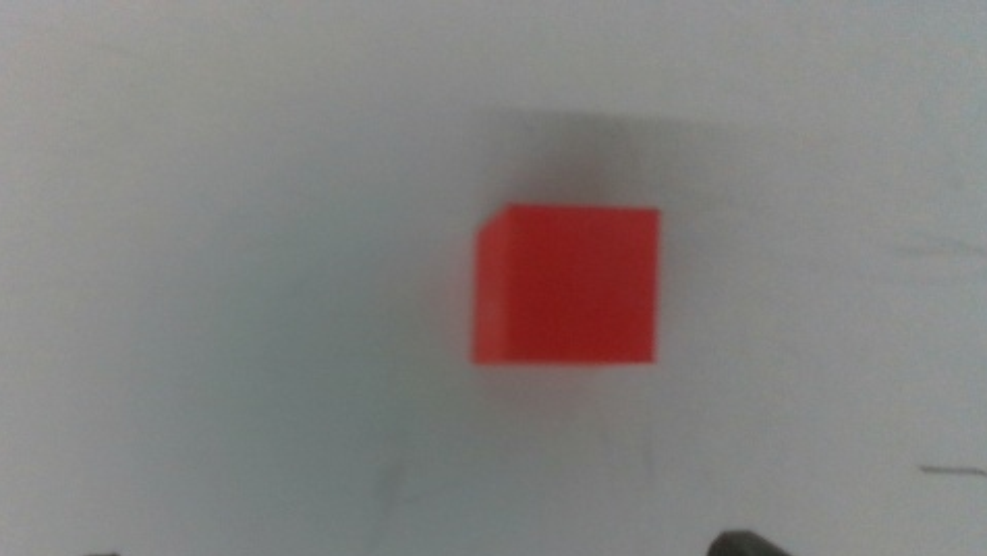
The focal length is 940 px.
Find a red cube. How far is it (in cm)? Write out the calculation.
Location: (567, 285)
Edge pixels: (563, 364), (567, 206)
Apparent size = √((567 − 563)² + (364 − 206)²) = 158 px
Physical size ≈ 4.6 cm
Depth = focal length × physical size ÷ apparent size = 940 × 4.6 ÷ 158 = 27.4 cm
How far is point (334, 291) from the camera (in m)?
0.32
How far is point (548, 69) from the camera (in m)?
0.33
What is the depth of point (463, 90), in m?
0.33
